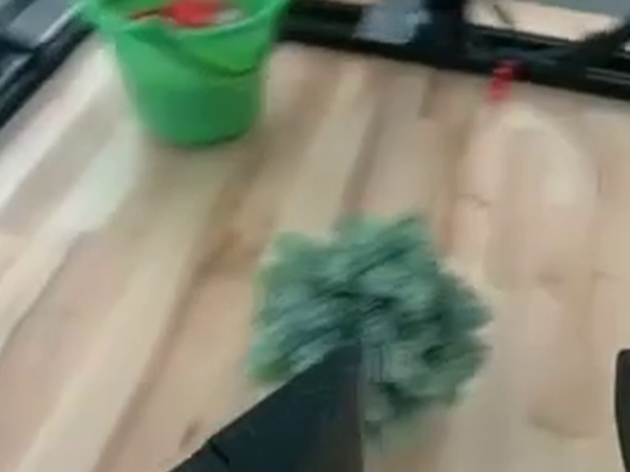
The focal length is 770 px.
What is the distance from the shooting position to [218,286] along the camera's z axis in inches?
23.53

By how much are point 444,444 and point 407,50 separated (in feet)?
1.539

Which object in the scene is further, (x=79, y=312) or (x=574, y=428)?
(x=79, y=312)

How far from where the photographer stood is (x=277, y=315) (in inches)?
17.18

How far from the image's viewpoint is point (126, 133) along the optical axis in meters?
0.731

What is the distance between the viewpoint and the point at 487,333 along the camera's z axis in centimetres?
56.1

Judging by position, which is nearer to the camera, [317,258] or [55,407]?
[317,258]

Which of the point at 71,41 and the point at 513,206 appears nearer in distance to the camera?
the point at 513,206

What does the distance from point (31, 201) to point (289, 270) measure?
0.303m

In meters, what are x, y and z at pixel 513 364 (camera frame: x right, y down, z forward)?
(0.144, 0.094, 0.540)

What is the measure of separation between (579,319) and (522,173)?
176 mm

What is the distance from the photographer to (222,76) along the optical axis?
2.104 feet

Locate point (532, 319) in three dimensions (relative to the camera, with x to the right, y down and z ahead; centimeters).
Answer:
(16.8, 6.5, 57.1)

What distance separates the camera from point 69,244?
2.064 feet

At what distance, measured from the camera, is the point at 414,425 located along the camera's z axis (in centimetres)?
42.2

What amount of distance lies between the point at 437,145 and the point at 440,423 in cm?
30.5

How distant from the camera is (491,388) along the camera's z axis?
527 mm

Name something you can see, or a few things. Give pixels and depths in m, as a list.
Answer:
- green bucket (187, 34): 0.596 m
